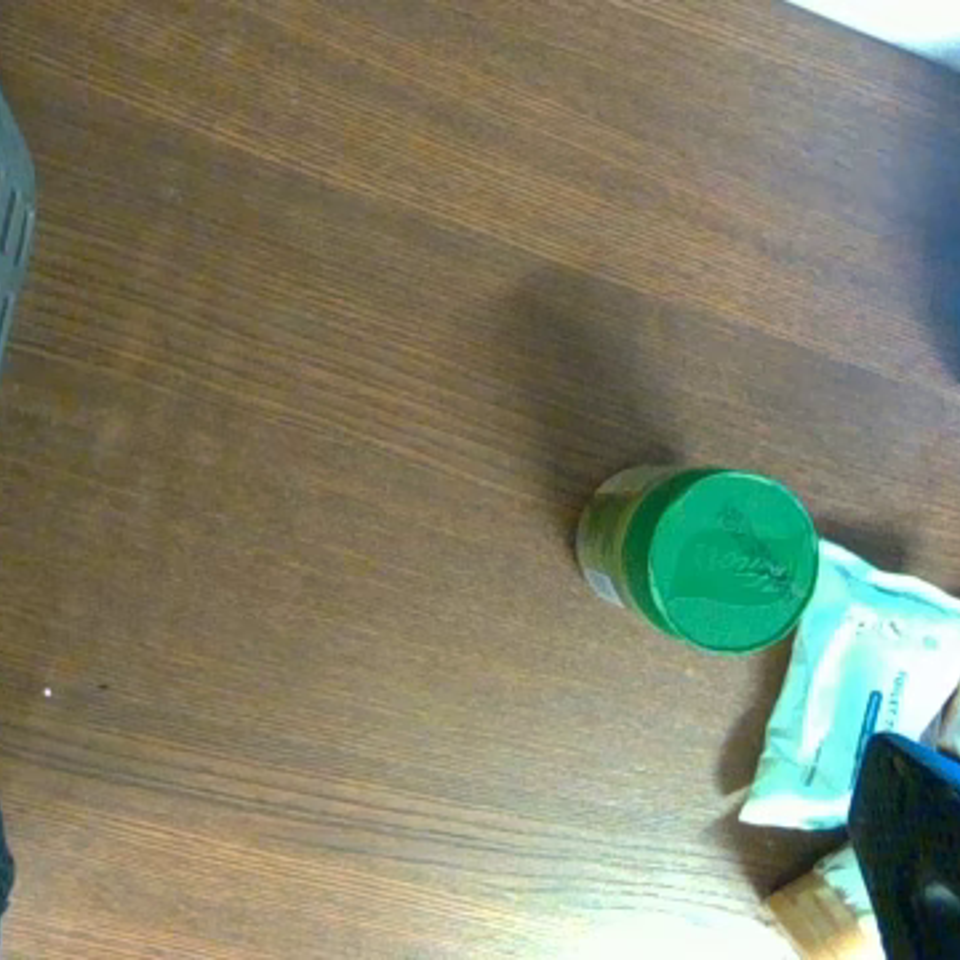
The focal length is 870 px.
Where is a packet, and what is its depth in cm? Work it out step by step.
Pixel: (889, 636)
Edges: (808, 827), (912, 579)
Size in pixels = √((912 − 808)² + (827 − 579)²) = 269 px
Actual size ≈ 12.3 cm
Depth = focal length × actual size / size in pixels = 870 × 12.3 / 269 = 39.8 cm
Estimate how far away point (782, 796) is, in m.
0.392
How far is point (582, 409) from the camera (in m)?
0.387
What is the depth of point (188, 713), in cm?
36.4
